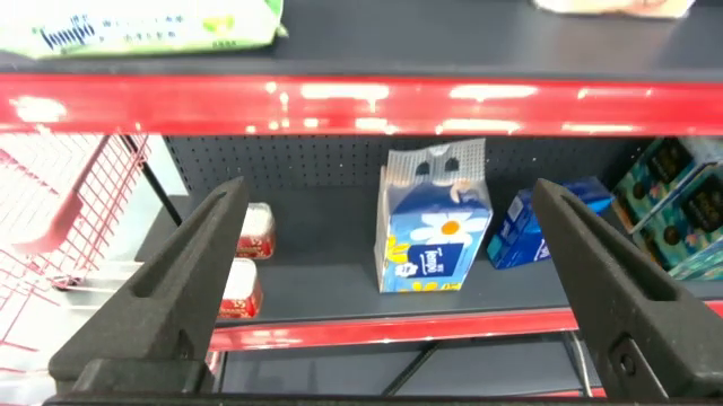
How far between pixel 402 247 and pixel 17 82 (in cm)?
42.3

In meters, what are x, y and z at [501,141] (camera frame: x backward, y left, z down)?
(-0.719, -0.275, -0.120)

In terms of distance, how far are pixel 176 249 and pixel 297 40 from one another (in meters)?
0.25

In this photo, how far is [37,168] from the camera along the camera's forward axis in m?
0.56

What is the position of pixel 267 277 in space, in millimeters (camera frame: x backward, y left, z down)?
(-638, 161, 131)

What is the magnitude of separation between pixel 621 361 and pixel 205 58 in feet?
0.95

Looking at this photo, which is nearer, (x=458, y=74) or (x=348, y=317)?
(x=458, y=74)

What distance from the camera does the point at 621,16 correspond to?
14.13 inches

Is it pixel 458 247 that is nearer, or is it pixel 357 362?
pixel 458 247

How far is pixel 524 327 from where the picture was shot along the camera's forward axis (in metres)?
0.63

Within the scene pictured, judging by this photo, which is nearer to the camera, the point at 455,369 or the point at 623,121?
the point at 623,121

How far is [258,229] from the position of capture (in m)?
0.61

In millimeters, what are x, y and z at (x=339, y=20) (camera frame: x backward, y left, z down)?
(-324, 18, -161)

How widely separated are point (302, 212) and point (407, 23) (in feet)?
1.55

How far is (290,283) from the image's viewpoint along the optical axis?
631 millimetres

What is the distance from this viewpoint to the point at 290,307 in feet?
1.98

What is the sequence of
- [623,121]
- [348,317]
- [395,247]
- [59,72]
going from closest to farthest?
[59,72]
[623,121]
[395,247]
[348,317]

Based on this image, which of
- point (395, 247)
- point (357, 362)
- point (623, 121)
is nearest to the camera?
point (623, 121)

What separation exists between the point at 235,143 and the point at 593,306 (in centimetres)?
67.6

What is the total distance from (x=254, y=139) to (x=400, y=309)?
0.40 m

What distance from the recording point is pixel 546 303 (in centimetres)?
62.0

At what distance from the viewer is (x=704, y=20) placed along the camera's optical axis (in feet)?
1.19

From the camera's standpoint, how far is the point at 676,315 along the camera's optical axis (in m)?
0.07
